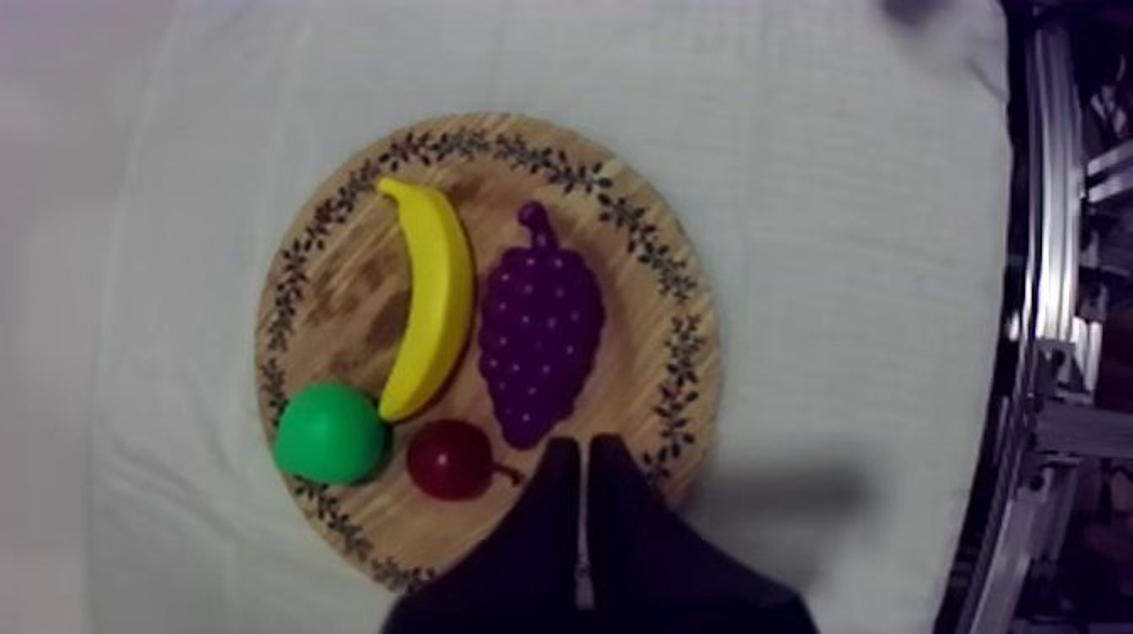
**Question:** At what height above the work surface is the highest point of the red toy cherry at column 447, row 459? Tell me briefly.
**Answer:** It reaches 45 mm.

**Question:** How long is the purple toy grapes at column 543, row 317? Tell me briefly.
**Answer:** Best guess, 119 mm.

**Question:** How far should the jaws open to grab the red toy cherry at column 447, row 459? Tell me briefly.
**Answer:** About 51 mm.

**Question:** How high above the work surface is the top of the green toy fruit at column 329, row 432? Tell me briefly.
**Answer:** It reaches 59 mm.

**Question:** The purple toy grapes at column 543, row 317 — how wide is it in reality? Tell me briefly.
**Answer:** Something like 67 mm.

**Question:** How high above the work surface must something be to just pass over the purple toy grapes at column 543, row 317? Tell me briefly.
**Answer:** Its top is 52 mm up.

